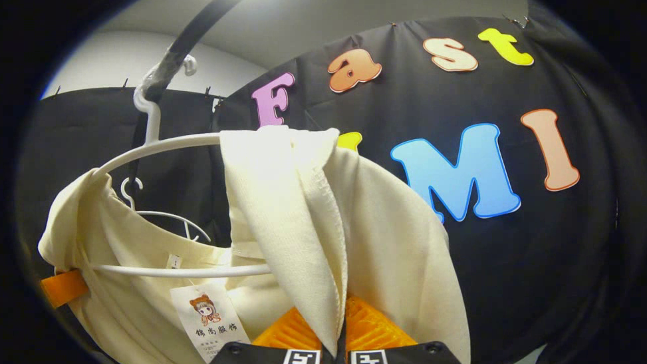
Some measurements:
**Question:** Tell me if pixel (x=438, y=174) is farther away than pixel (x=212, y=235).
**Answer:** No.

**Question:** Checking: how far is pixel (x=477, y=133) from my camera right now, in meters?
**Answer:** About 0.491m.

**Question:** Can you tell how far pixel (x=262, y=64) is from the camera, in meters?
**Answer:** About 2.018m.

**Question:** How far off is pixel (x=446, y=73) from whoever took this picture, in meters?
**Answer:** About 0.550m.

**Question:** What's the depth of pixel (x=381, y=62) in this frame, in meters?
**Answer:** About 0.667m.

